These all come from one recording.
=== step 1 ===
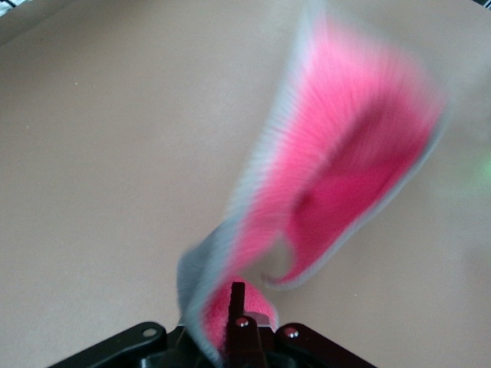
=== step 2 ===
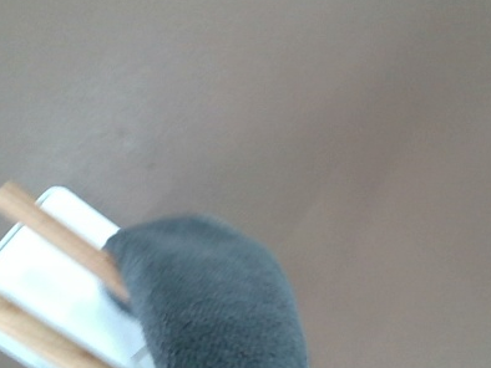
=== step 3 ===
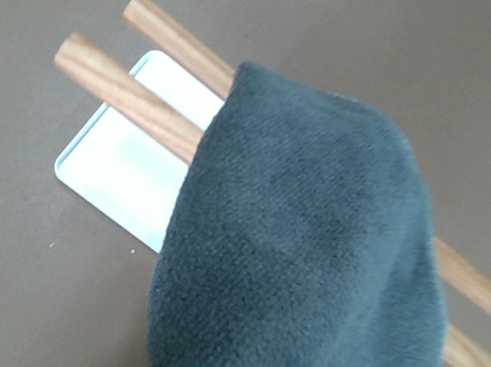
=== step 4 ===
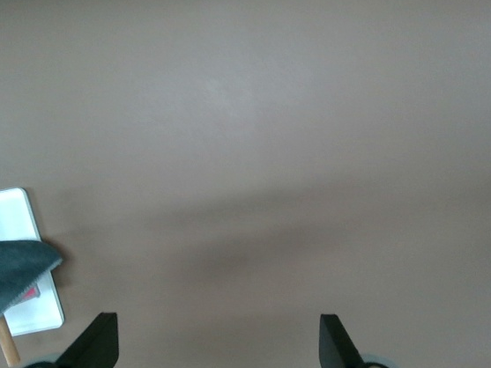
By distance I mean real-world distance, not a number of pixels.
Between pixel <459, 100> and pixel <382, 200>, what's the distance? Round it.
The distance separating pixel <459, 100> and pixel <382, 200> is roughly 19 centimeters.

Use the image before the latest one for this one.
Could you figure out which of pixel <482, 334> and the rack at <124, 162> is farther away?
Of pixel <482, 334> and the rack at <124, 162>, the more distant from the viewpoint is pixel <482, 334>.

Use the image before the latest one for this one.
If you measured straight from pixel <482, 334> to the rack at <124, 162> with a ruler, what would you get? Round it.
A string stretched from pixel <482, 334> to the rack at <124, 162> would measure 28 centimeters.

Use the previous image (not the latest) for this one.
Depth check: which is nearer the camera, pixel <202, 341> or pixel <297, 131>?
Between pixel <202, 341> and pixel <297, 131>, the lens is nearest to pixel <202, 341>.

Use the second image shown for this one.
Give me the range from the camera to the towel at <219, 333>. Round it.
The camera sees the towel at <219, 333> at a depth of 13 centimeters.

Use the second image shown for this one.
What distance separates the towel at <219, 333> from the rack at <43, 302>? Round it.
In the real scene, the towel at <219, 333> and the rack at <43, 302> are separated by 24 centimeters, point to point.

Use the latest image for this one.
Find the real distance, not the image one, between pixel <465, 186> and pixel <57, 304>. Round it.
Going straight from pixel <465, 186> to pixel <57, 304> covers 69 centimeters.

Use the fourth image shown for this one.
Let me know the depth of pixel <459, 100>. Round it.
From where the picture was taken, pixel <459, 100> is about 52 centimeters away.

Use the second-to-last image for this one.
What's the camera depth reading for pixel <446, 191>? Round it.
The camera is separated from pixel <446, 191> by 35 centimeters.

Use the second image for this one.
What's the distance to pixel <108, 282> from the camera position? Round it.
Looking through the camera, pixel <108, 282> is about 25 centimeters away.

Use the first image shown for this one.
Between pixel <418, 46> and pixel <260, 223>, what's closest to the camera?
Checking pixel <418, 46> against pixel <260, 223>, the one with less depth is pixel <260, 223>.

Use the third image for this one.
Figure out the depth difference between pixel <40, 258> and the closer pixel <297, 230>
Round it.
From the viewpoint, pixel <40, 258> is farther than pixel <297, 230> by approximately 14 centimeters.

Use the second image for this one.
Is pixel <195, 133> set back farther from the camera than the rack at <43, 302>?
yes

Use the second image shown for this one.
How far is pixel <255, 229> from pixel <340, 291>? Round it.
The real-world distance between pixel <255, 229> and pixel <340, 291> is approximately 9 centimeters.

